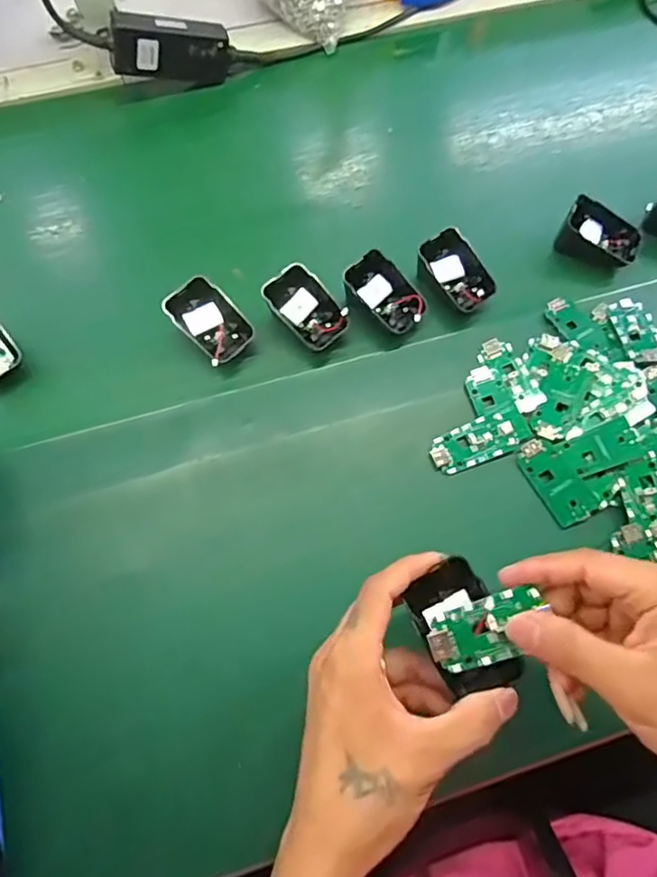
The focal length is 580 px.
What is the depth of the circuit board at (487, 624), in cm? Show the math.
Opposite edges: (428, 645), (547, 607)
Actual size ≈ 6.5 cm
Apparent size = √((547 − 428)² + (645 − 607)²) = 125 px
Depth = focal length × actual size / apparent size = 580 × 6.5 / 125 = 30.2 cm
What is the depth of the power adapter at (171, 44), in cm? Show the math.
Opposite edges: (111, 44), (231, 59)
Actual size ≈ 12.4 cm
Apparent size = √((231 − 111)² + (59 − 44)²) = 121 px
Depth = focal length × actual size / apparent size = 580 × 12.4 / 121 = 59.4 cm
